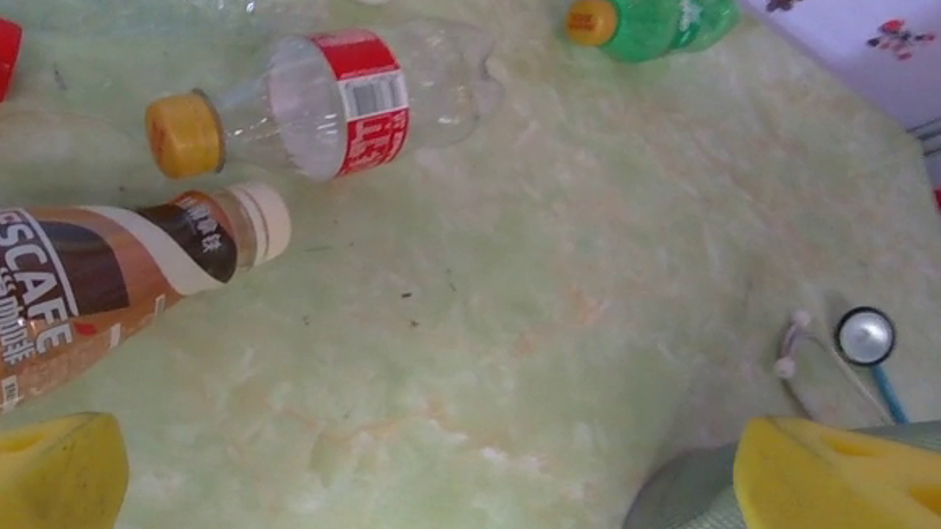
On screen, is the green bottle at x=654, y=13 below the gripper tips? no
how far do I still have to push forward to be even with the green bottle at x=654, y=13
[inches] 13.9
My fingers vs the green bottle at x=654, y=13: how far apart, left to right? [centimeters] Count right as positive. 14.2
